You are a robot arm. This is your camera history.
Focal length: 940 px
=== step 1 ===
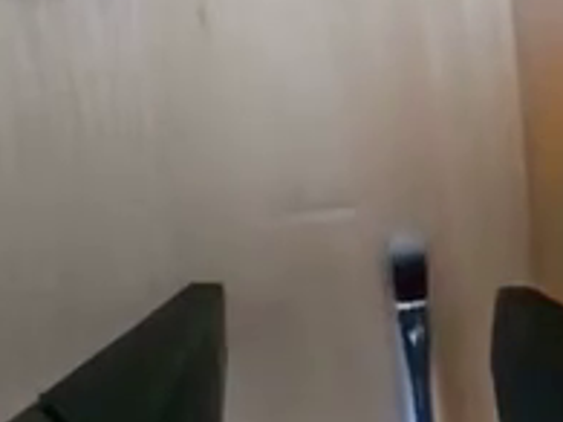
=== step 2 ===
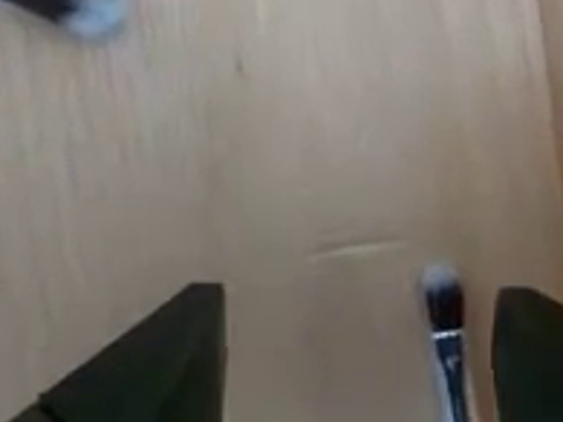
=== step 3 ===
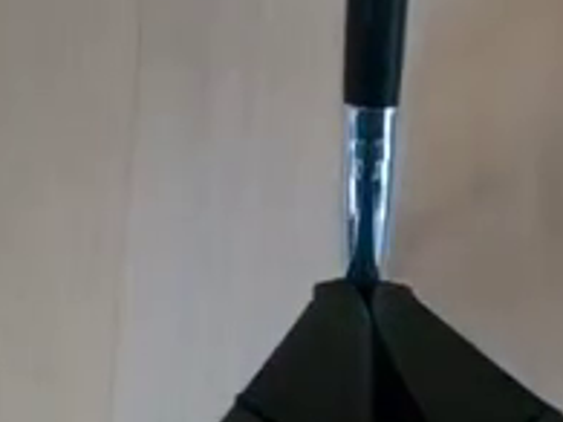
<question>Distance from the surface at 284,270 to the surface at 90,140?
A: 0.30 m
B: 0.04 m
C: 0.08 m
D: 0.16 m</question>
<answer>B</answer>
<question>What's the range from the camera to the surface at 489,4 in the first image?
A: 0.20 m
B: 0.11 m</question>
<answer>B</answer>
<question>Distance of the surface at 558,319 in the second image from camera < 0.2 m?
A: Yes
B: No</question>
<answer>A</answer>
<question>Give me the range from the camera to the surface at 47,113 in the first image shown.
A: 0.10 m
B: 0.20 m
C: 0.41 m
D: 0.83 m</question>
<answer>A</answer>
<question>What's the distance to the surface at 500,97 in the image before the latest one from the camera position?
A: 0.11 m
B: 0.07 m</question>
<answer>A</answer>
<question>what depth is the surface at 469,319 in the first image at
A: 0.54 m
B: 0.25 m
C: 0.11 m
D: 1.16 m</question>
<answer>C</answer>
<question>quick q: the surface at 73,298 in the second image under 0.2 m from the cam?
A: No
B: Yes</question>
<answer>B</answer>
